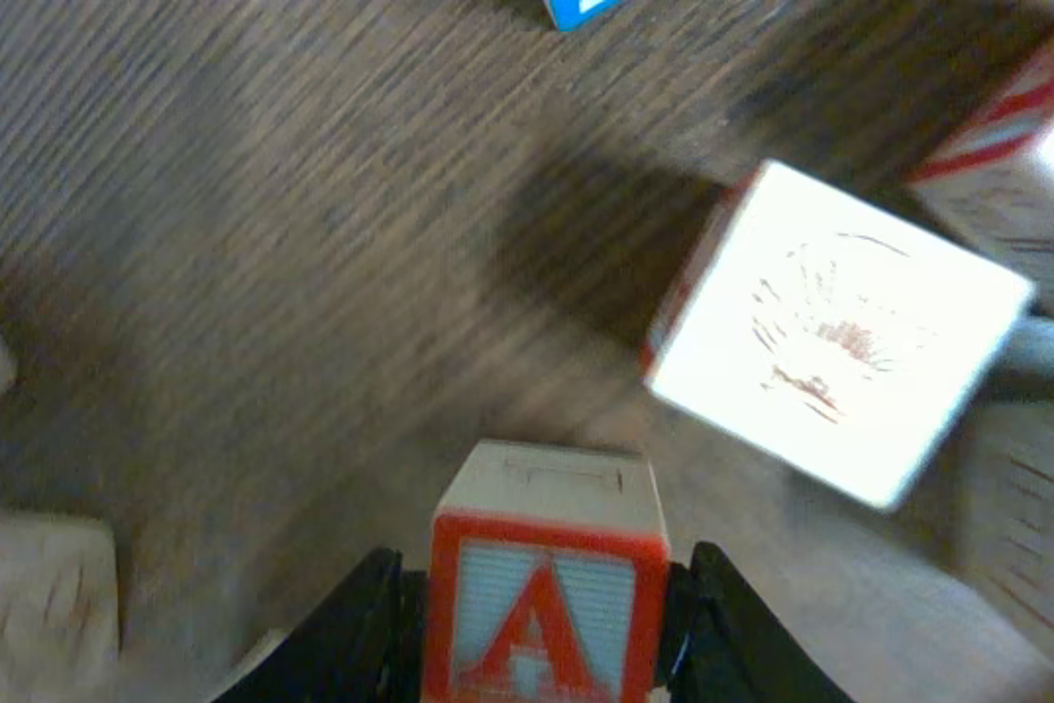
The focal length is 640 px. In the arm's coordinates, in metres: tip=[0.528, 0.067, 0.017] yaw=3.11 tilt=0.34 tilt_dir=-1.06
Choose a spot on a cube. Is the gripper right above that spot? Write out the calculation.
Cube: pixel (1025, 183)
Going straight down, the gripper lands at: (501, 585)
Offset right in the image ~ 0.059 m
Offset up in the image ~ 0.057 m
Image right, in the arm's axes = (cos(yaw), sin(yaw)) = (cos(3.11), sin(3.11)) = (-1.000, 0.032)
Image up, in the arm's axes = (-sin(yaw), cos(yaw)) = (-0.032, -1.000)
Move = offset right * image right + offset up * image up = 0.059 * (-1.000, 0.032) + 0.057 * (-0.032, -1.000) = (-0.061, -0.055) m
New position = tip + move = (0.528, 0.067) + (-0.061, -0.055) = (0.467, 0.012) m
Length of the move = sqrt((-0.061)**2 + (-0.055)**2) = 0.082 m
Lined up (within 0.02 m)? 0.082 >= 0.02, so no
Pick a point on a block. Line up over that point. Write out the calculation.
Block: pixel (550, 558)
Going straight down, the gripper lands at: (501, 585)
Offset right in the image ~ 0.010 m
Offset up in the image ~ 0.018 m
Image right, in the arm's axes = (cos(yaw), sin(yaw)) = (cos(3.11), sin(3.11)) = (-1.000, 0.032)
Image up, in the arm's axes = (-sin(yaw), cos(yaw)) = (-0.032, -1.000)
Move = offset right * image right + offset up * image up = 0.010 * (-1.000, 0.032) + 0.018 * (-0.032, -1.000) = (-0.011, -0.018) m
New position = tip + move = (0.528, 0.067) + (-0.011, -0.018) = (0.517, 0.049) m
Length of the move = sqrt((-0.011)**2 + (-0.018)**2) = 0.021 m
Lined up before the move (within 0.02 m)? 0.021 >= 0.02, so no
